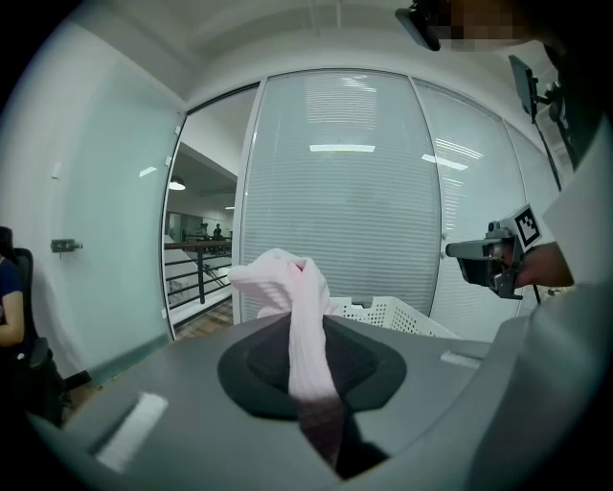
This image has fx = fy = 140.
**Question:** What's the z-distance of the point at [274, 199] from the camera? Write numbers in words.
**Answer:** seventy-eight centimetres

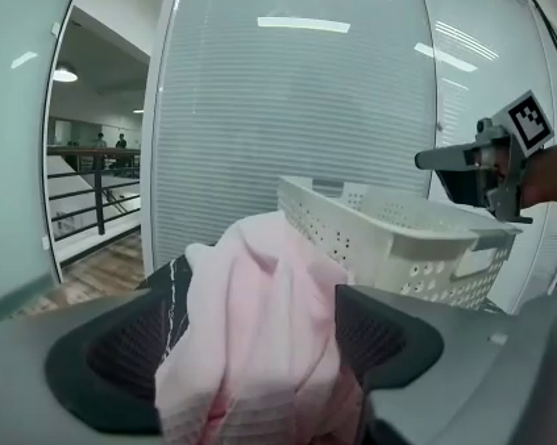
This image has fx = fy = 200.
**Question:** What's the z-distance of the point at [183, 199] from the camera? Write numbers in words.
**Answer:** seventy-four centimetres

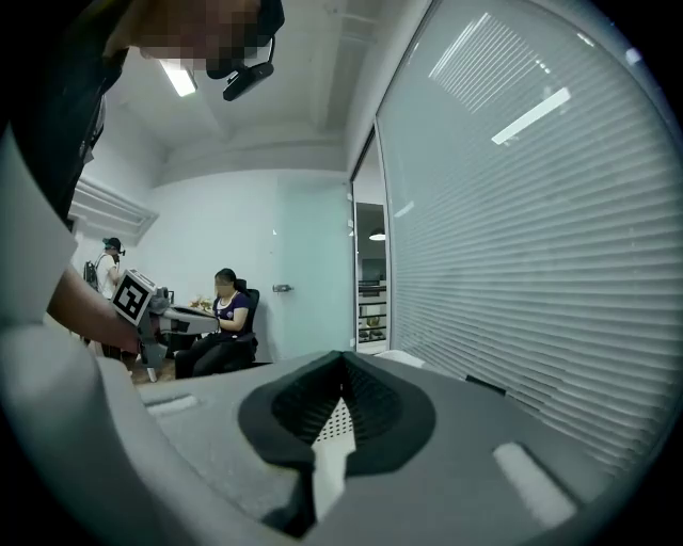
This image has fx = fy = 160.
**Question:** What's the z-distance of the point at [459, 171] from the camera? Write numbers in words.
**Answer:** forty-three centimetres

